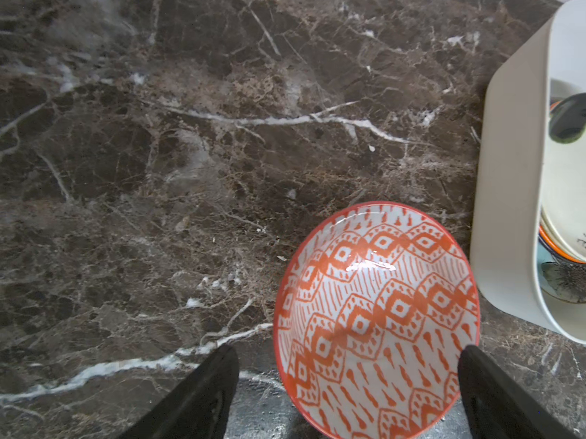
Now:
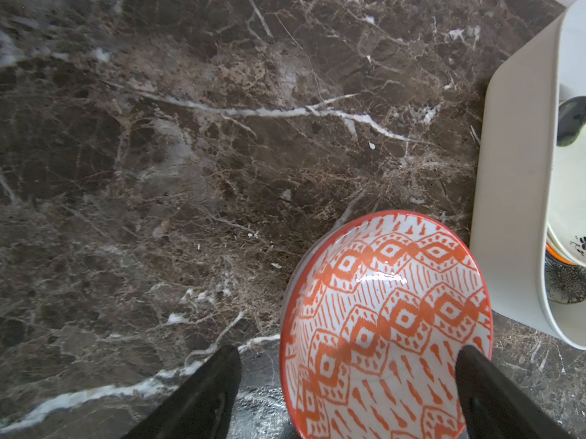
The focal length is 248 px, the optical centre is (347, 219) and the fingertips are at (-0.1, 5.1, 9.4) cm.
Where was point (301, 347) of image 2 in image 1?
[297, 325]
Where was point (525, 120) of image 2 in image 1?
[520, 118]
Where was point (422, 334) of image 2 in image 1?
[416, 323]
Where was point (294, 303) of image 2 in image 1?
[287, 281]
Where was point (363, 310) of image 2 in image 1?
[360, 299]
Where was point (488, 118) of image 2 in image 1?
[487, 118]
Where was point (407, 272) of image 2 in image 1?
[401, 263]
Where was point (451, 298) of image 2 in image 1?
[442, 287]
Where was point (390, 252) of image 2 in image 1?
[384, 244]
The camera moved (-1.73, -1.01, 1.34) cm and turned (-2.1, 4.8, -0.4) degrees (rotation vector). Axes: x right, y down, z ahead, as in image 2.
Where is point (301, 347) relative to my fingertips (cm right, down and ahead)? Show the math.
In image 1: (297, 325)
Lens distortion: small
With the camera's turn undone = (297, 325) rotated by (2.1, -4.8, 0.4) degrees = (275, 316)
Disparity in y = 316 - 347 = -31 px
Pixels from centre = 316 - 219 = 97 px
Depth = (focal length · move down - pixels from centre · move ahead) / disparity = (248 · (-1.01) - 97 · 1.34) / (-31) = (-250.48 - 129.98) / (-31) = -380.46 / (-31) = 12.3 cm
Right of the camera ≈ -2.3 cm
Down from the camera ≈ 5.9 cm
Offset = (right, down, depth) - fingertips = (-2.3, 5.9, 12.3) - (-0.1, 5.1, 9.4) = (-2.2, 0.8, 2.9) cm
Between the fingers? no
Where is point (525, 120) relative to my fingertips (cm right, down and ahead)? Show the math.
In image 1: (520, 118)
Lens distortion: small
With the camera's turn undone = (520, 118) rotated by (2.1, -4.8, 0.4) degrees = (494, 114)
Disparity in x = 494 - 525 = -31 px
Pixels from centre = 494 - 347 = 147 px
Depth = (focal length · move right - pixels from centre · move ahead) / disparity = (248 · (-1.73) - 147 · 1.34) / (-31) = (-429.04 - 196.98) / (-31) = -626.02 / (-31) = 20.2 cm
Right of the camera ≈ 14.6 cm
Down from the camera ≈ -7.6 cm
Offset = (right, down, depth) - fingertips = (14.6, -7.6, 20.2) - (-0.1, 5.1, 9.4) = (14.7, -12.7, 10.8) cm
Between the fingers? no
